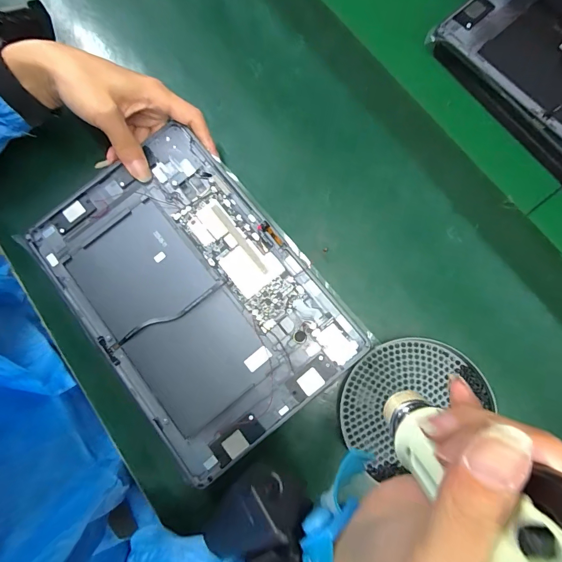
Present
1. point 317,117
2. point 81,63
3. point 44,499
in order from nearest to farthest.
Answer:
point 44,499 < point 81,63 < point 317,117

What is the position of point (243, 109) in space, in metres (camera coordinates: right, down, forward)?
(-0.037, -0.170, 0.369)

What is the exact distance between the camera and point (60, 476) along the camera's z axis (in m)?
0.281

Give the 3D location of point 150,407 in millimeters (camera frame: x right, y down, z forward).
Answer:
(-100, 97, 285)

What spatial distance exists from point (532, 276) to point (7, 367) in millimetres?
406

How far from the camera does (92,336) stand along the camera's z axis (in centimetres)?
29.6

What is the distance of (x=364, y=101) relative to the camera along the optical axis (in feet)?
1.147

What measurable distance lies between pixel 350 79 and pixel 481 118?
0.130 m

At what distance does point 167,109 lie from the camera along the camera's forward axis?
31.3 cm

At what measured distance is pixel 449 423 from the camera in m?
0.153

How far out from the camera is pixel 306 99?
35.9 cm

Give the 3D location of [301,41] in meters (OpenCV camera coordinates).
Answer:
(0.020, -0.235, 0.367)

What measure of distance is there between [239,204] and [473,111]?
0.800ft

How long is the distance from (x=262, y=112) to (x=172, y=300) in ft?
0.665

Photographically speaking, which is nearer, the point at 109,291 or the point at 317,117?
the point at 109,291

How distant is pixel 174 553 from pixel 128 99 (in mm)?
320

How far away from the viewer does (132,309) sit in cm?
30.4

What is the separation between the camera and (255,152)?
356mm

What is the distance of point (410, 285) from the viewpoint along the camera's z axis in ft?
1.058

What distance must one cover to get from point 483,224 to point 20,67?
39.1 cm

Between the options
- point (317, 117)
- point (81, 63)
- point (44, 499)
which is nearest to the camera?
point (44, 499)

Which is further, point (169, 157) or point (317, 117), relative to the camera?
point (317, 117)
